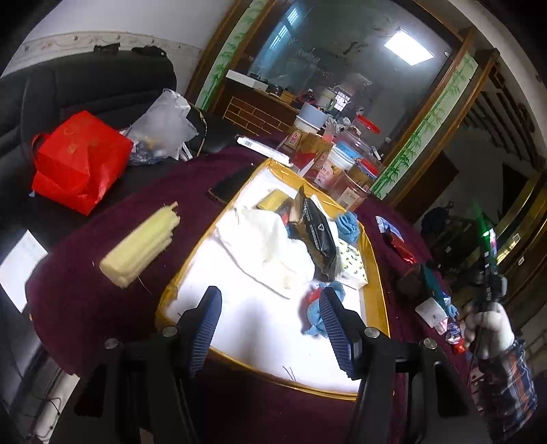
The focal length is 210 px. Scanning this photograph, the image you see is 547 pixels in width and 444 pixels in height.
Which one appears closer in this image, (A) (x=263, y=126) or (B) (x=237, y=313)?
(B) (x=237, y=313)

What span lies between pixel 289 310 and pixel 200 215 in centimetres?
14.7

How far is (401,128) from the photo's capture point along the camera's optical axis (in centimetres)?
108.7

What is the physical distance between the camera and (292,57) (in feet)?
3.516

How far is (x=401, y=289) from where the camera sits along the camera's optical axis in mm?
373

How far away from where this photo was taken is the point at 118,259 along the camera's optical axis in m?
0.131

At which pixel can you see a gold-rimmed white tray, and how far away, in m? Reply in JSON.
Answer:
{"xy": [377, 301], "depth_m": 0.249}

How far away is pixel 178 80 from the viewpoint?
1103 mm

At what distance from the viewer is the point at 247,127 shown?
4.147 ft

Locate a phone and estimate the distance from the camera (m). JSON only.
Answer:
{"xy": [230, 183], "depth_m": 0.312}

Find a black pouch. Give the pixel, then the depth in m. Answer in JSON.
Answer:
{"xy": [316, 236], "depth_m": 0.263}

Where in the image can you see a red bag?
(77, 161)

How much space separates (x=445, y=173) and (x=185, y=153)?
5418mm

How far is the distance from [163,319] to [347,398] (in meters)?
0.171

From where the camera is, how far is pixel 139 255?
0.481 ft

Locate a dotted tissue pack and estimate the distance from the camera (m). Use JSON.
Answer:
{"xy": [352, 265], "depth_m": 0.289}

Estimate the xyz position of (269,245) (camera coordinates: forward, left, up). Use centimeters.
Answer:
(22.3, 0.1, -1.1)

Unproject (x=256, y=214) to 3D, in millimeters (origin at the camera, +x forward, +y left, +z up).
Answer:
(239, 15, 23)

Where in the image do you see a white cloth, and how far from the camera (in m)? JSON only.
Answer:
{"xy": [266, 246], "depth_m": 0.222}

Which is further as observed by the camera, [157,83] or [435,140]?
[435,140]

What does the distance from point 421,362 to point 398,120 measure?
5.182ft

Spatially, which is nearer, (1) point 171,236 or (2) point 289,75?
(1) point 171,236

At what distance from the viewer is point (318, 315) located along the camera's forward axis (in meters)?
0.190
